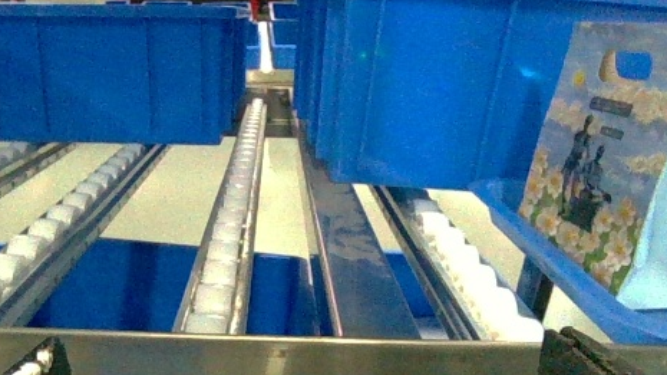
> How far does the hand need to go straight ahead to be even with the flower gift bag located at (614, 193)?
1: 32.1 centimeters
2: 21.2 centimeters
2: 21.2 centimeters
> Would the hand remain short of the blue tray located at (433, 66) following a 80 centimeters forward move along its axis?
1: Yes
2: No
2: No
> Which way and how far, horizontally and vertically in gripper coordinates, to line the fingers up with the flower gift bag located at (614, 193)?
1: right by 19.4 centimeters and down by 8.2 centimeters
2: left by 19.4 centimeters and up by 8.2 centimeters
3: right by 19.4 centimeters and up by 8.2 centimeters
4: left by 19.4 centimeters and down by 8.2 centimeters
1: right by 19.4 centimeters and down by 8.2 centimeters
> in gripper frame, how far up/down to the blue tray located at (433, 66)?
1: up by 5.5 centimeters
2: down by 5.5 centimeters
2: down by 5.5 centimeters
